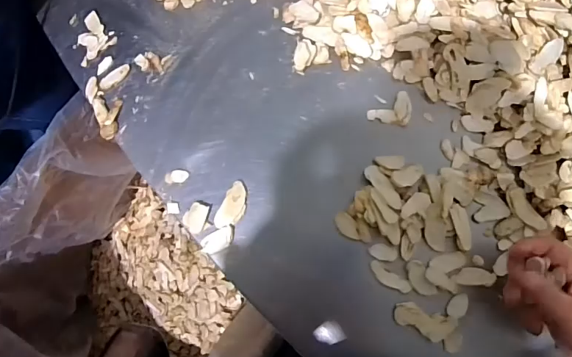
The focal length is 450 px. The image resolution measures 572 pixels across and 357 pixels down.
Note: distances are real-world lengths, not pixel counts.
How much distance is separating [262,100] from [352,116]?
0.090m

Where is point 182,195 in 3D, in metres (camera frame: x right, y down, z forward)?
(-0.100, 0.014, 0.428)

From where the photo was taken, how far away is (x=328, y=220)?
1.351 feet

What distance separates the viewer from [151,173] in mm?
437

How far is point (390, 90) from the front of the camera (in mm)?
436

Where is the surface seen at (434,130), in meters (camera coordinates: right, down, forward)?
(0.143, -0.049, 0.423)

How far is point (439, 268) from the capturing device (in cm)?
39.5

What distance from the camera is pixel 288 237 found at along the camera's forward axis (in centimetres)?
41.4

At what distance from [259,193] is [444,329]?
0.216 meters

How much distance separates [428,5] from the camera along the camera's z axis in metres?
0.400

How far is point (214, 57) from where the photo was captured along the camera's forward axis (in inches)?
17.87

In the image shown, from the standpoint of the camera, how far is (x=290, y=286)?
0.404 m

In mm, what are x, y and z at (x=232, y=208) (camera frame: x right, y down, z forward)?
(-50, 27, 418)

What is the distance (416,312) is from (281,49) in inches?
11.54

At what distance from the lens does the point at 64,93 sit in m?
0.576

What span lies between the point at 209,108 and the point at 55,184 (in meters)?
0.379

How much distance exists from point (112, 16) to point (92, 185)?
0.345 meters
